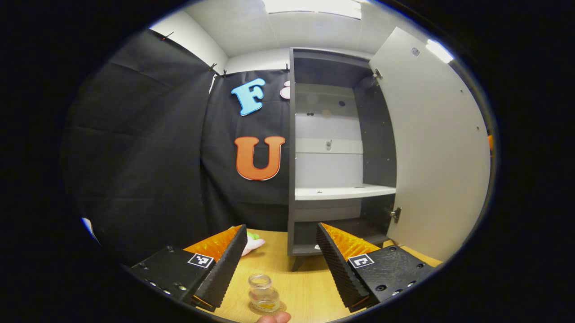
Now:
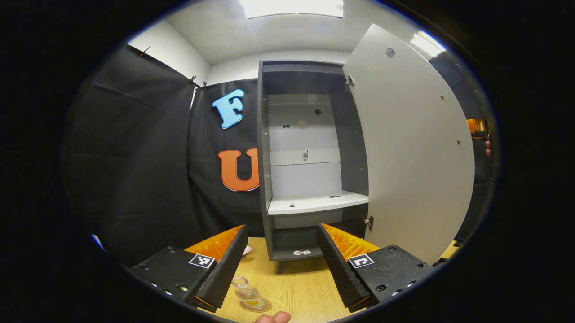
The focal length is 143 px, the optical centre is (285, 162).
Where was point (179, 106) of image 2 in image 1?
[198, 91]
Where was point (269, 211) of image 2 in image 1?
[297, 197]
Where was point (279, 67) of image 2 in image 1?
[309, 55]
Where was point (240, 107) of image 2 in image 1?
[260, 96]
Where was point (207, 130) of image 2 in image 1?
[224, 116]
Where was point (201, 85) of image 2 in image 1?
[220, 72]
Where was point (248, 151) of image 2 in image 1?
[266, 139]
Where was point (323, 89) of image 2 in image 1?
[348, 81]
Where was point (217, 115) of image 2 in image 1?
[236, 101]
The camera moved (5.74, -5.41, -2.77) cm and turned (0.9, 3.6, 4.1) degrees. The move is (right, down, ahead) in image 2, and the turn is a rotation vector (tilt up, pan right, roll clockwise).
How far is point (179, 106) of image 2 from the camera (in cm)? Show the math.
Same point in image 1: (198, 91)
Lens distortion: too large to triangulate
Depth ~ 71.1 cm
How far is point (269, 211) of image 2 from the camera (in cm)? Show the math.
Same point in image 1: (297, 197)
Lens distortion: too large to triangulate
Depth ~ 37.4 cm
